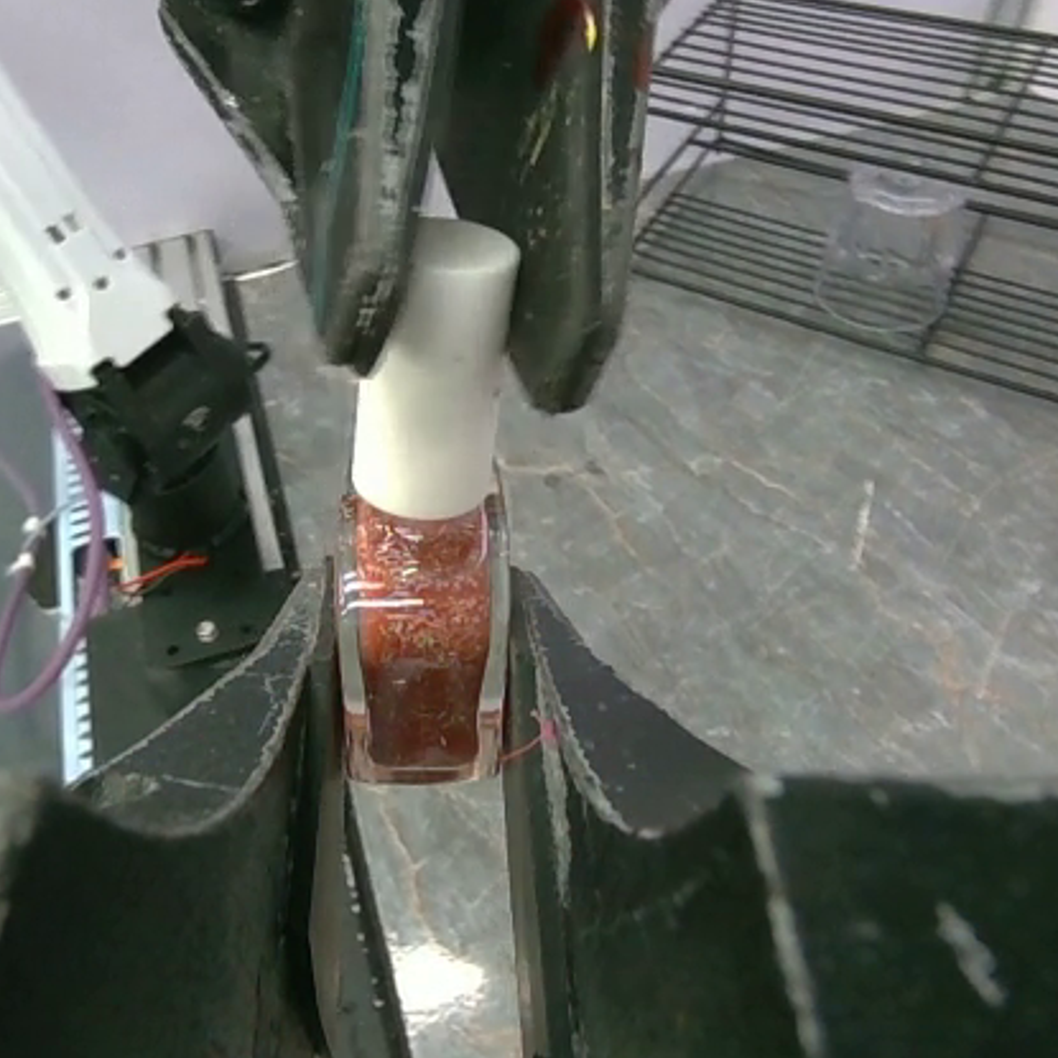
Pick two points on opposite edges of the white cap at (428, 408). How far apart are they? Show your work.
Real size ~ 3.3 cm
Opposite edges: (416, 519), (450, 220)
Size in the image = sqrt((450 - 416)**2 + (519 - 220)**2) = 301 px
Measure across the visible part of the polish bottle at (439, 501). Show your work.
Real size ~ 1.9 cm
Opposite edges: (343, 500), (501, 503)
Size in the image = sqrt((501 - 343)**2 + (503 - 500)**2) = 158 px
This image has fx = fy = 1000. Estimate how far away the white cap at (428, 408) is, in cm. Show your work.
Distance from the camera = focal length * real size / size in the image = 1000 * 3.3 / 301 = 11.0 cm
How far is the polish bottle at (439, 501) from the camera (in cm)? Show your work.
Distance from the camera = focal length * real size / size in the image = 1000 * 1.9 / 158 = 12.0 cm
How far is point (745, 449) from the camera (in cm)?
60.2
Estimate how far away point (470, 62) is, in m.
0.116
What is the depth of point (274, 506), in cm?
60.6
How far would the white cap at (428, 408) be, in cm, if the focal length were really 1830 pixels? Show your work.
Distance from the camera = focal length * real size / size in the image = 1830 * 3.3 / 301 = 20.1 cm
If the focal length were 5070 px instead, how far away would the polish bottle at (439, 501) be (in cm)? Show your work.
Distance from the camera = focal length * real size / size in the image = 5070 * 1.9 / 158 = 61.0 cm
